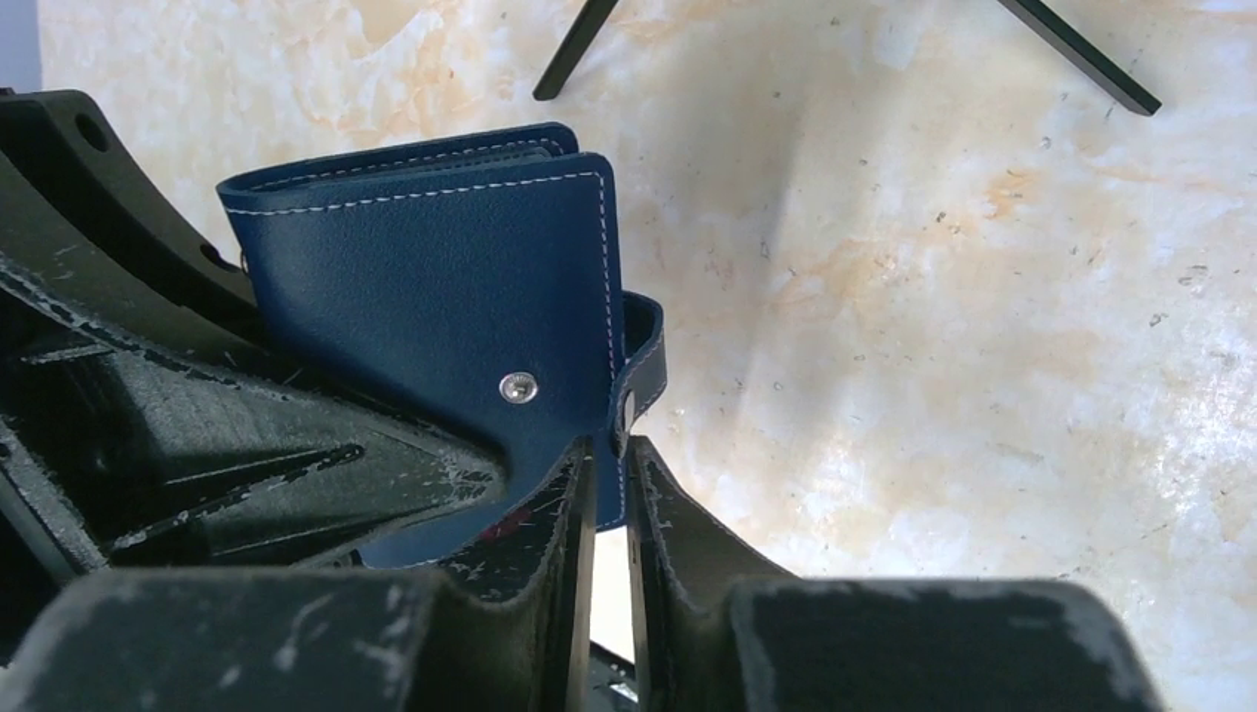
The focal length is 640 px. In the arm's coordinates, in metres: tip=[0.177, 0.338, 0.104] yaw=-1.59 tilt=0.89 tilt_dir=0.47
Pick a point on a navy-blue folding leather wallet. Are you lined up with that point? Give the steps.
Navy-blue folding leather wallet: at (430, 248)
Going straight down, the gripper lands at: (742, 395)
Offset right in the image ≈ -0.022 m
Offset up in the image ≈ 0.045 m
Image right, in the arm's axes = (cos(yaw), sin(yaw)) = (cos(-1.59), sin(-1.59)) = (-0.019, -1.000)
Image up, in the arm's axes = (-sin(yaw), cos(yaw)) = (1.000, -0.019)
Move = offset right · image right + offset up · image up = -0.022 · (-0.019, -1.000) + 0.045 · (1.000, -0.019) = (0.045, 0.021) m
Goal = tip + move = (0.177, 0.338) + (0.045, 0.021) = (0.222, 0.359) m
Length of the move = √(0.045² + 0.021²) = 0.050 m
Lined up (within 0.02 m)? 0.050 ≥ 0.02, so no
